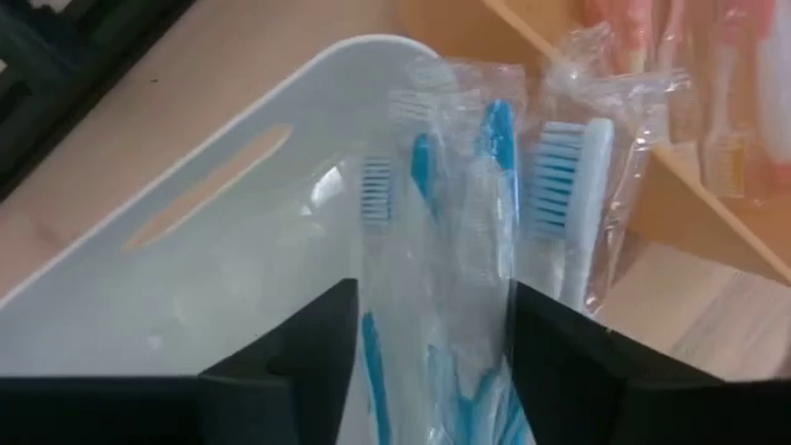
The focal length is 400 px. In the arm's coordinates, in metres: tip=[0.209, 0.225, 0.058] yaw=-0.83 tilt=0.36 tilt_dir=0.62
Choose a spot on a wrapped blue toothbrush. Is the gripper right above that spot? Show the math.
Wrapped blue toothbrush: pixel (460, 210)
Going straight down, the gripper lands at: (435, 296)
Offset right in the image ~ 0.004 m
Offset up in the image ~ 0.022 m
Image right, in the arm's axes = (cos(yaw), sin(yaw)) = (cos(-0.83), sin(-0.83)) = (0.675, -0.738)
Image up, in the arm's axes = (-sin(yaw), cos(yaw)) = (0.738, 0.675)
Move = offset right * image right + offset up * image up = 0.004 * (0.675, -0.738) + 0.022 * (0.738, 0.675) = (0.019, 0.012) m
Goal = tip + move = (0.209, 0.225) + (0.019, 0.012) = (0.228, 0.237) m
Length of the move = sqrt(0.019**2 + 0.012**2) = 0.022 m
Lined up (within 0.02 m)? 0.022 >= 0.02, so no
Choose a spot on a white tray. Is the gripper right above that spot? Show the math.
White tray: pixel (187, 272)
Going straight down, the gripper lands at: (435, 296)
Offset right in the image ~ -0.096 m
Offset up in the image ~ 0.000 m
Image right, in the arm's axes = (cos(yaw), sin(yaw)) = (cos(-0.83), sin(-0.83)) = (0.675, -0.738)
Image up, in the arm's axes = (-sin(yaw), cos(yaw)) = (0.738, 0.675)
Move = offset right * image right + offset up * image up = -0.096 * (0.675, -0.738) + 0.000 * (0.738, 0.675) = (-0.065, 0.071) m
Goal = tip + move = (0.209, 0.225) + (-0.065, 0.071) = (0.144, 0.296) m
Length of the move = sqrt((-0.065)**2 + 0.071**2) = 0.096 m
Lined up (within 0.02 m)? 0.096 >= 0.02, so no
